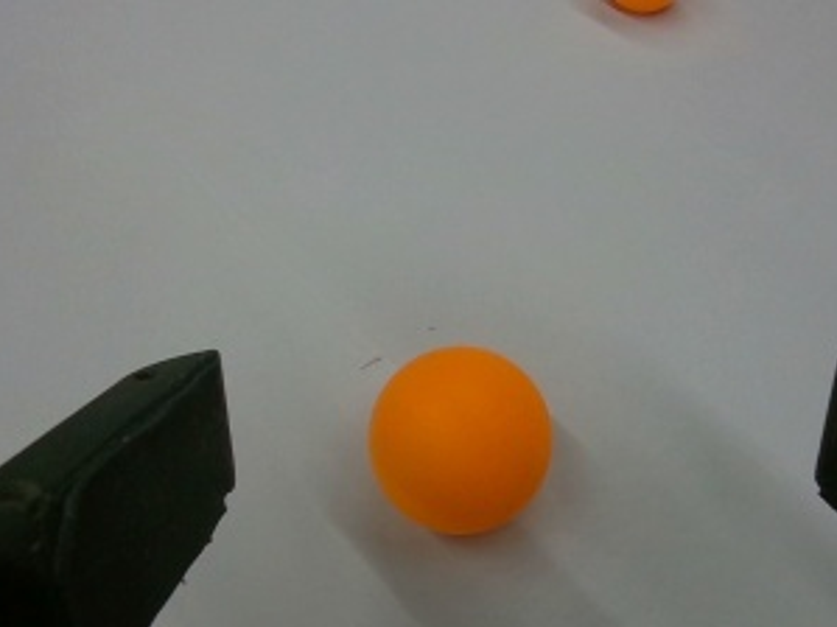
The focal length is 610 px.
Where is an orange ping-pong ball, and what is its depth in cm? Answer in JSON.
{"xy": [463, 421], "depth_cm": 11.6}
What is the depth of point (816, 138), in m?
0.22
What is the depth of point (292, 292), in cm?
17.2
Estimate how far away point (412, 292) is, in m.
0.17
